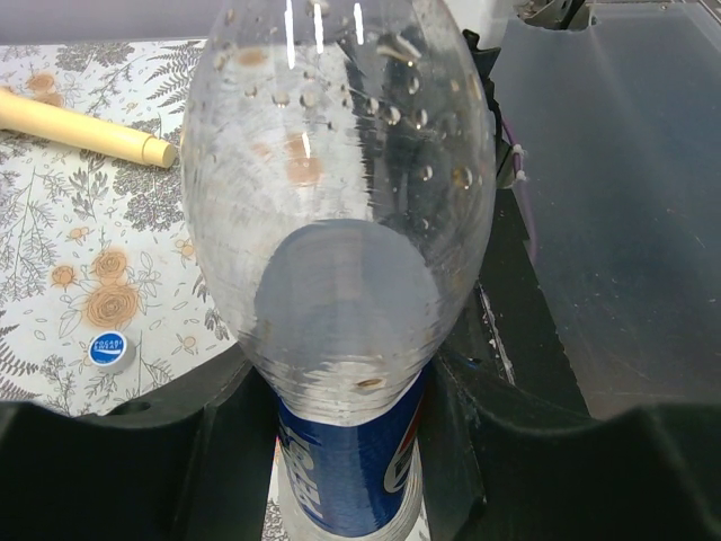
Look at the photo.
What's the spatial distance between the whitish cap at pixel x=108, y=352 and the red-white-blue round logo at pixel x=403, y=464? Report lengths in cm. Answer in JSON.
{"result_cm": 29.1}
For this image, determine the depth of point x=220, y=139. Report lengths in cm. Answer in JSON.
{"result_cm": 7.4}
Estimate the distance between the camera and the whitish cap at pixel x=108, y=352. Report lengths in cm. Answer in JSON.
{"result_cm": 33.5}
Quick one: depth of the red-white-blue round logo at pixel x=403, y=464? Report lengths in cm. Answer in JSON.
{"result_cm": 12.4}
